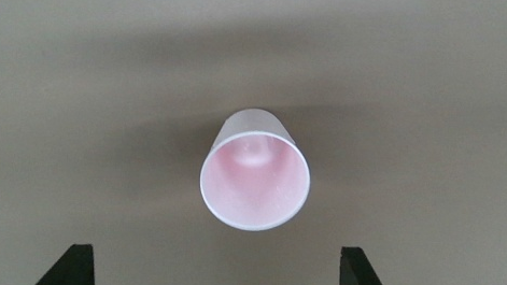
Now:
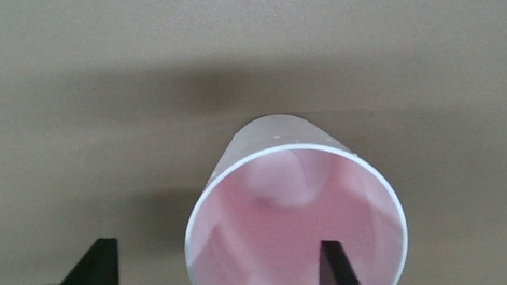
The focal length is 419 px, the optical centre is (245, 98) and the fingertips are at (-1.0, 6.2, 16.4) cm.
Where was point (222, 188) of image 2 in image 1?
[220, 149]
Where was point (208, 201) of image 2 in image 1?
[211, 158]
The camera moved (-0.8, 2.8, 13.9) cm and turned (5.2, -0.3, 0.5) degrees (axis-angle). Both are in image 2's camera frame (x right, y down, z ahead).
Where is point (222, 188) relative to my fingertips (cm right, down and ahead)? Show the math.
Same point in image 1: (220, 149)
Lens distortion: small
Corrected for the turn = (220, 149) rotated by (-5.2, 0.3, -0.5) degrees = (222, 188)
Shift in x = 222 - 222 = 0 px, too small to triangulate
Depth ≈ 20.3 cm
Right of the camera = (x - centre x) * depth / focal length = (222 - 245) * 20.3 / 419 = -1.1 cm
Down from the camera = (y - centre y) * depth / focal length = (188 - 98) * 20.3 / 419 = 4.4 cm
Offset = (right, down, depth) - fingertips = (-1.1, 4.4, 20.3) - (-1.0, 6.2, 16.4) = (-0.1, -1.8, 3.9) cm
Between the fingers? no
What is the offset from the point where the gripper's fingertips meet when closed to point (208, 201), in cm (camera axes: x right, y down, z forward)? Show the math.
Same point in image 1: (211, 158)
Lens distortion: small
Corrected for the turn = (211, 158) rotated by (-5.2, 0.3, -0.5) degrees = (213, 198)
Shift in x = 213 - 208 = 5 px, too small to triangulate
Depth ≈ 16.8 cm
Right of the camera = (x - centre x) * depth / focal length = (208 - 245) * 16.8 / 419 = -1.5 cm
Down from the camera = (y - centre y) * depth / focal length = (201 - 98) * 16.8 / 419 = 4.1 cm
Offset = (right, down, depth) - fingertips = (-1.5, 4.1, 16.8) - (-1.0, 6.2, 16.4) = (-0.5, -2.1, 0.4) cm
Between the fingers? no
